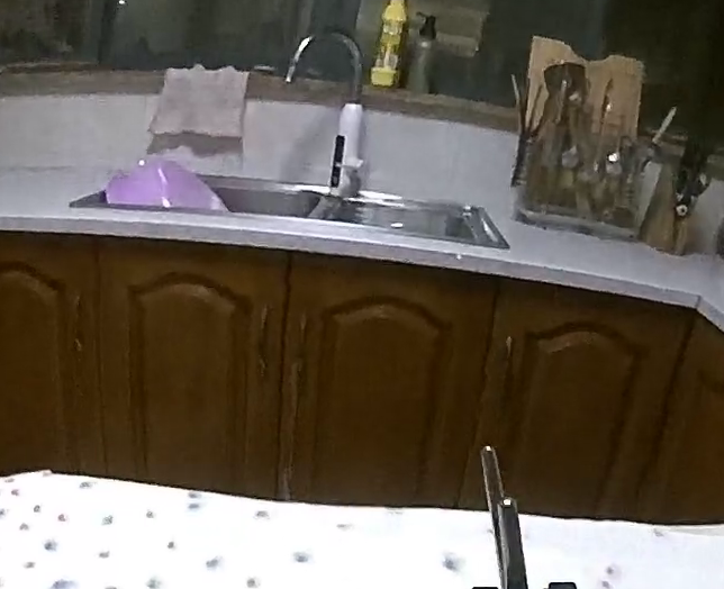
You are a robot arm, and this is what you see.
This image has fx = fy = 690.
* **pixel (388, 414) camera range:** 1.24 m.
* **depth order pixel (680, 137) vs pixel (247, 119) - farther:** Pixel (247, 119).
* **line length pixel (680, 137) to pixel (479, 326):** 0.69 m.
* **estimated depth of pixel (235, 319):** 1.20 m.
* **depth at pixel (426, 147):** 1.63 m.
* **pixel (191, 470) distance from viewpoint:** 1.28 m.
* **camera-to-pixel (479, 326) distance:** 1.19 m.
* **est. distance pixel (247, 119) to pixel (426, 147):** 0.44 m.
